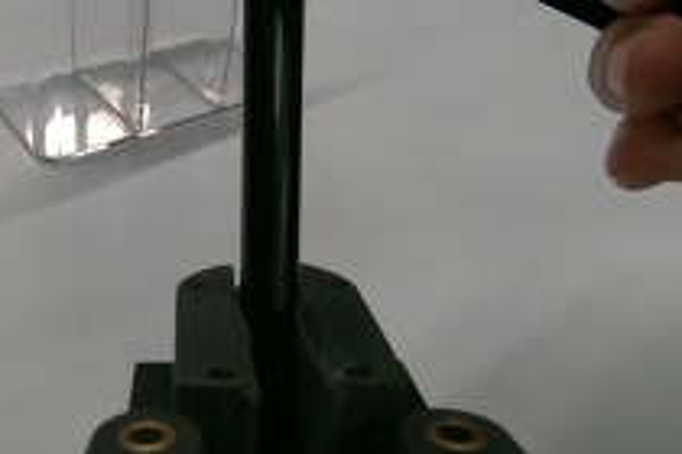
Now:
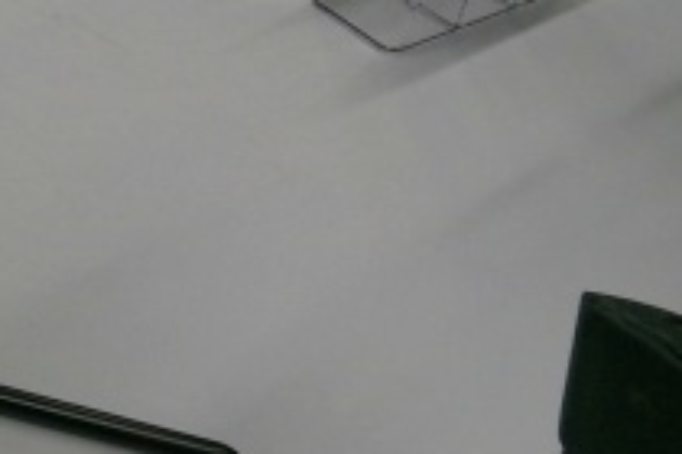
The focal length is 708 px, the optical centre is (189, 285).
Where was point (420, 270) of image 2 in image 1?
out of view
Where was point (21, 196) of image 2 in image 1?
out of view
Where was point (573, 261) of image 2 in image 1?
hidden
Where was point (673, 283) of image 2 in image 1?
out of view
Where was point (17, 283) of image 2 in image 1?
out of view
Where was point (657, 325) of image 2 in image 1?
on the gripper
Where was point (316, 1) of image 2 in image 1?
out of view
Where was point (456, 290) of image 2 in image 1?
out of view
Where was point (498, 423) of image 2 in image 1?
out of view
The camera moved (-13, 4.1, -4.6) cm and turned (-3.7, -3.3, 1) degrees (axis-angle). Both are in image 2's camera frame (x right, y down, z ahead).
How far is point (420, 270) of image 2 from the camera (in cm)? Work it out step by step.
In image 1: out of view, so can't triangulate
Depth: about 23.4 cm
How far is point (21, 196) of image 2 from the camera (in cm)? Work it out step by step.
In image 1: out of view, so can't triangulate
Depth: about 25.0 cm
